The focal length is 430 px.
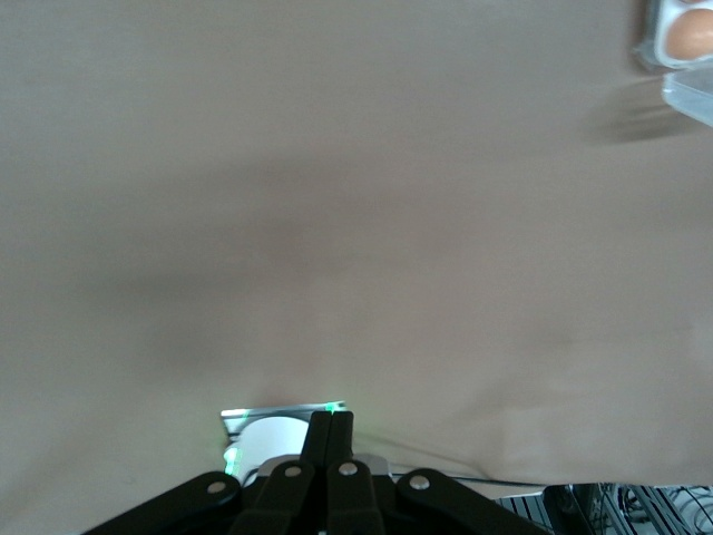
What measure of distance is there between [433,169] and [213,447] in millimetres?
560

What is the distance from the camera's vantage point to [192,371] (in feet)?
2.07

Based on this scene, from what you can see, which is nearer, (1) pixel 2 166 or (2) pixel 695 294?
(1) pixel 2 166

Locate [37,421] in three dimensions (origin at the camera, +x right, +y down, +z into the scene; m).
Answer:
(-0.512, 0.237, 0.680)

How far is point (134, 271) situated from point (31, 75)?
0.775ft

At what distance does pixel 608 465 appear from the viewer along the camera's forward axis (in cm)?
71.9

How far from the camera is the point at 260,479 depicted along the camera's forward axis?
0.426 ft

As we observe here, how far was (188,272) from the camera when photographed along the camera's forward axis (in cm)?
55.4

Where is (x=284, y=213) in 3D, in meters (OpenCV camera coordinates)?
(-0.090, -0.070, 0.516)

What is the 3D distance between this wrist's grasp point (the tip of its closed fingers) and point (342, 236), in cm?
38.1

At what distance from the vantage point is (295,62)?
44.2 centimetres

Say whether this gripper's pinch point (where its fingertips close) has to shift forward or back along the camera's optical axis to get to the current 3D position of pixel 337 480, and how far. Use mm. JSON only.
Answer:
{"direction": "back", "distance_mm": 51}

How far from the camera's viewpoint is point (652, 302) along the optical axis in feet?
1.87

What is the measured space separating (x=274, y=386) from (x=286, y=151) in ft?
1.14

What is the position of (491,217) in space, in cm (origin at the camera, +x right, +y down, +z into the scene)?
(15.8, -6.5, 51.8)

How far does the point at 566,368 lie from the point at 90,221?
2.188 feet

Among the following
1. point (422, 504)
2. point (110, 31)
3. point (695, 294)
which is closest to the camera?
point (422, 504)

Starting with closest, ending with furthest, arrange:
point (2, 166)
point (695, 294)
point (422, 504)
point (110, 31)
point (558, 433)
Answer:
point (422, 504) < point (110, 31) < point (2, 166) < point (695, 294) < point (558, 433)

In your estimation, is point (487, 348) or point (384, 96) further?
point (487, 348)

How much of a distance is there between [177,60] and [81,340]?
410 mm

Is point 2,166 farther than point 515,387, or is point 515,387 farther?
point 515,387

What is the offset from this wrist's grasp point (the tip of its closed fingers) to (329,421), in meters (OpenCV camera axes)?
(-0.001, -0.009, -0.010)

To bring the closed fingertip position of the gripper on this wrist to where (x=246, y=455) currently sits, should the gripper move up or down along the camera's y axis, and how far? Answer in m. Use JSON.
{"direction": "down", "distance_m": 0.209}

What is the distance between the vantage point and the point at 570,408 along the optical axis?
2.162 feet

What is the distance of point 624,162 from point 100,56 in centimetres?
57.7

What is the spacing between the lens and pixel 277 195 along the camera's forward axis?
1.661 ft

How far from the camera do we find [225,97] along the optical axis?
0.46m
